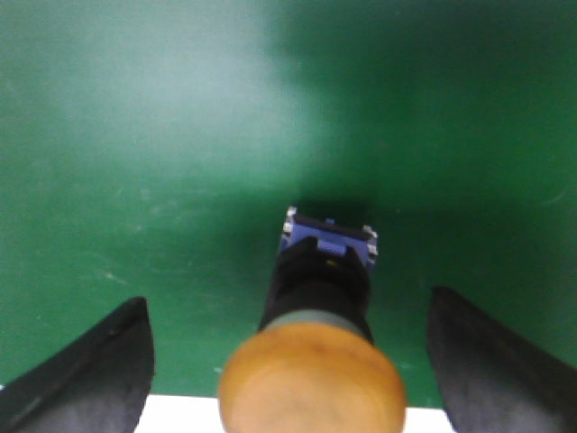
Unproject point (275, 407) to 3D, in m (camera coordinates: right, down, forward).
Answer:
(-0.002, 0.039, 0.087)

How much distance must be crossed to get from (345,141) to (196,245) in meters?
0.066

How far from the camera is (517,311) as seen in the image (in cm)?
16.0

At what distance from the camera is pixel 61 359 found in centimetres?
8.4

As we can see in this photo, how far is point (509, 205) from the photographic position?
0.148 m

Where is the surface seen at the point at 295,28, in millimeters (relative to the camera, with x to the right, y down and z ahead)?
(3, -55, 138)

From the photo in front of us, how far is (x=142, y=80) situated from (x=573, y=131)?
13.8cm

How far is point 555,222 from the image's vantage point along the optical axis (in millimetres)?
148

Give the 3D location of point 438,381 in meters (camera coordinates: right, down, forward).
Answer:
(0.037, 0.043, 0.109)

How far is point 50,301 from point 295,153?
0.379 ft

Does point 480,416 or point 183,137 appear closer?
point 480,416

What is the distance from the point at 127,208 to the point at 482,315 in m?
0.122

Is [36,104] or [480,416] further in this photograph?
[36,104]

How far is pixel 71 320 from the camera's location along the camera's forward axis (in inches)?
7.09

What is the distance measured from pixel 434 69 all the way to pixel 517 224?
59 mm

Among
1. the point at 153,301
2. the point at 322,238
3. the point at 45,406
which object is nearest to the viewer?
the point at 45,406

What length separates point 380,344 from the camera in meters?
0.169

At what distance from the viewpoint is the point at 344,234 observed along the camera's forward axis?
0.434ft

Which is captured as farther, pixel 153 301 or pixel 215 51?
pixel 153 301

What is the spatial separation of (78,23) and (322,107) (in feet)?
0.273

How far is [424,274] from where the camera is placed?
159 mm

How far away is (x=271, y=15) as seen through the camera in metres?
0.137

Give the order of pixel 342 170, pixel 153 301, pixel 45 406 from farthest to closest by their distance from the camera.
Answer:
pixel 153 301, pixel 342 170, pixel 45 406
